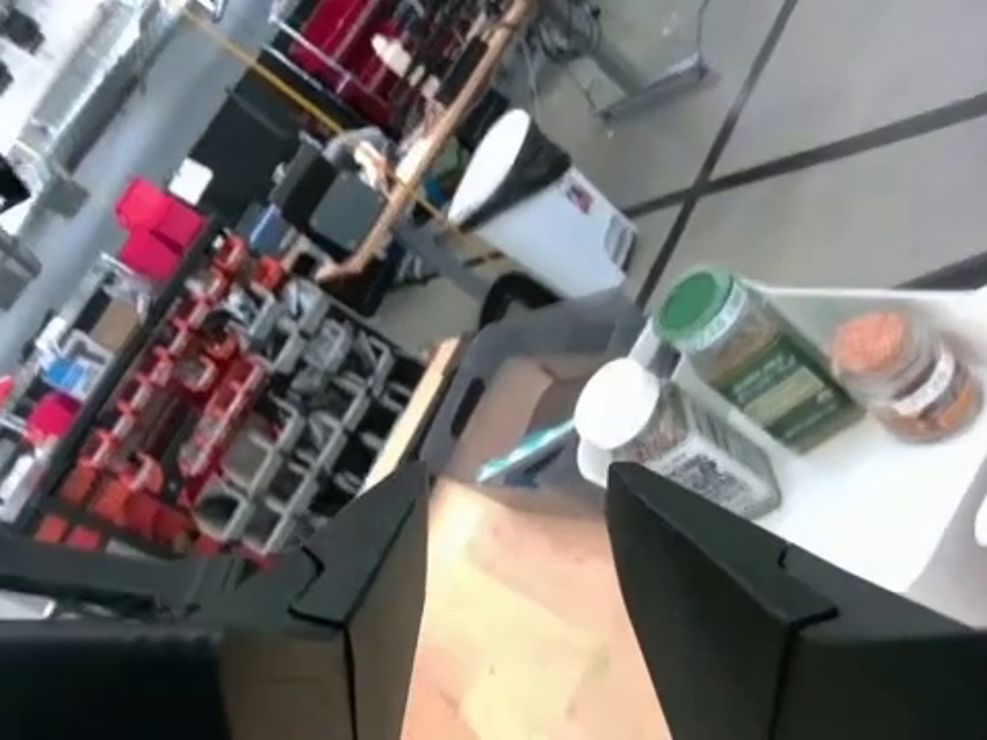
At its longest, the jar near 743,348 measures roughly 0.111m.
In reality, the jar near 743,348 is 0.044m wide.
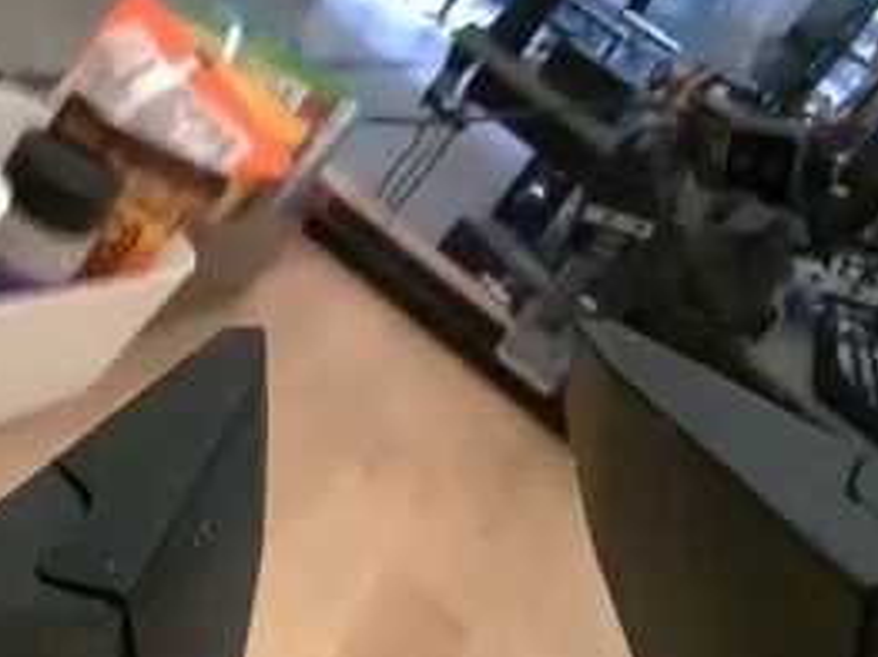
In reality, the black cap near 68,189 is 0.042m wide.
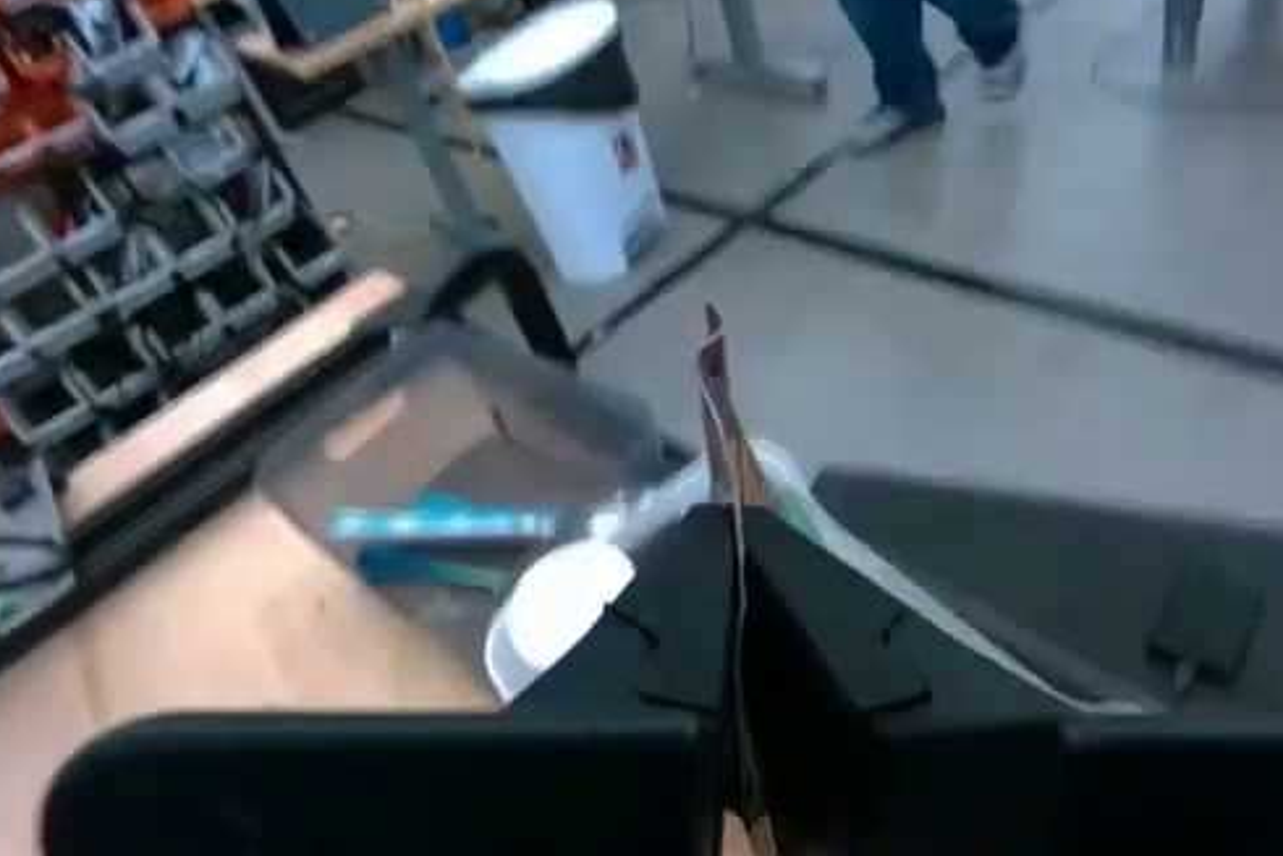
In reality, the white bin is 0.361m wide.
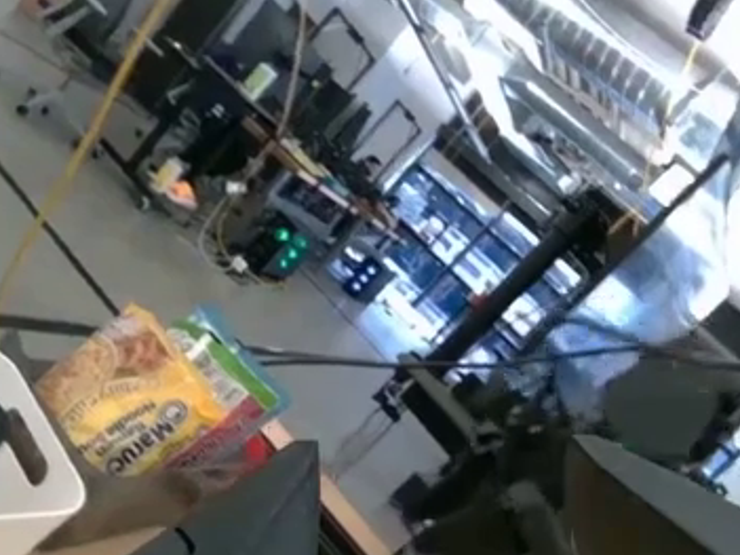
In reality, the packet near 127,397 is 0.101m wide.
